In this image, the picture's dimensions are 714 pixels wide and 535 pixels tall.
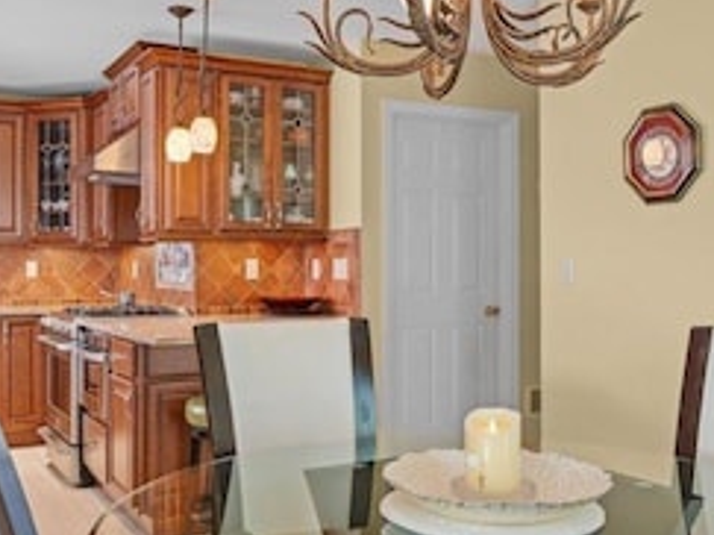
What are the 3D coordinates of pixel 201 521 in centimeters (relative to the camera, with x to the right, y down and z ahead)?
(-31, 51, 178)

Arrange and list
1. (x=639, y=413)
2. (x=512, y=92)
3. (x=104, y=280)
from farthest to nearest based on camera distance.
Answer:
(x=104, y=280)
(x=512, y=92)
(x=639, y=413)

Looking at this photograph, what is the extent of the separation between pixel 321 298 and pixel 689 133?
8.09ft

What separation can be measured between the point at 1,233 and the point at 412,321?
2817 millimetres

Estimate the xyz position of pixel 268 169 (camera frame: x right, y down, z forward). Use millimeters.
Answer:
(-491, -544, 4984)

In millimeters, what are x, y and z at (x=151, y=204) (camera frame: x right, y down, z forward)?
(-1102, -336, 4799)

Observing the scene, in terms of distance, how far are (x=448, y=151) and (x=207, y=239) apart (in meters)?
1.45

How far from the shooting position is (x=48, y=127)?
19.7ft

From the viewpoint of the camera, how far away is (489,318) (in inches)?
205

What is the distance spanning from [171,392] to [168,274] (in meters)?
1.81

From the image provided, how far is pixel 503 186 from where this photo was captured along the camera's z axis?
5265 mm

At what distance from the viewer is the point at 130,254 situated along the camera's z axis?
623cm

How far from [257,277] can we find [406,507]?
4.04 m

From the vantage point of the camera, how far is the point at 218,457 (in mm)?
2250

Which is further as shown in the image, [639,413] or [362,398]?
[639,413]

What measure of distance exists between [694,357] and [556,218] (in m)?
1.77

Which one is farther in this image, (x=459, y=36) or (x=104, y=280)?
(x=104, y=280)

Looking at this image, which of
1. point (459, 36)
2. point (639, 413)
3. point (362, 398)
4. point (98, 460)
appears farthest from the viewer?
point (98, 460)

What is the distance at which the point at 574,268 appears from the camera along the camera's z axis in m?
3.86

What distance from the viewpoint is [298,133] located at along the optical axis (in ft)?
16.7

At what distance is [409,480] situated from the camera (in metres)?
1.50

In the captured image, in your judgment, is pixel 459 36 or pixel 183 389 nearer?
pixel 459 36

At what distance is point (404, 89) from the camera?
493 centimetres
